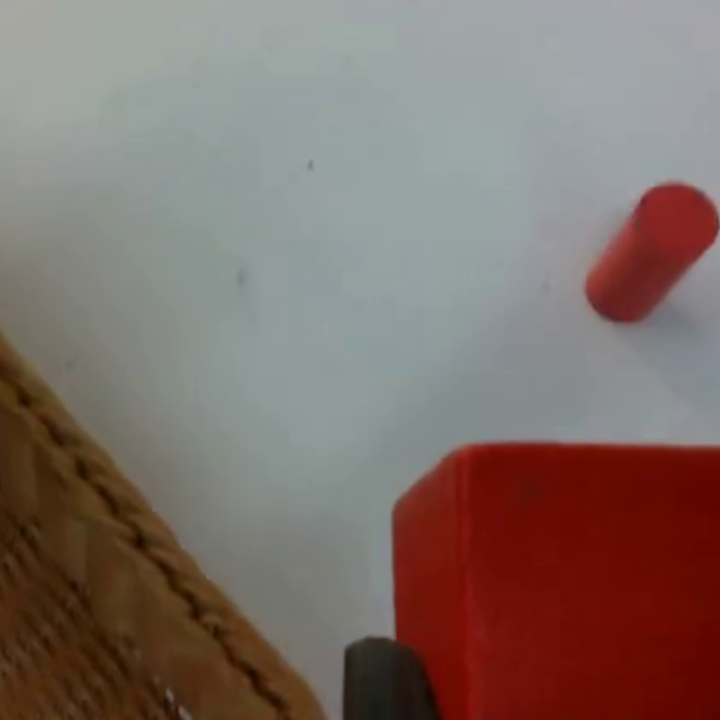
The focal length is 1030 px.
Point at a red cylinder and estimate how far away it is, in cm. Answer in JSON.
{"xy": [671, 226], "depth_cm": 36.0}
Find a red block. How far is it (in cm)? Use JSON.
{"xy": [585, 588], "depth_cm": 9.4}
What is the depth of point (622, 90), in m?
0.446
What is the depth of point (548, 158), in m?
0.436
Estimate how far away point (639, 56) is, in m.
0.451
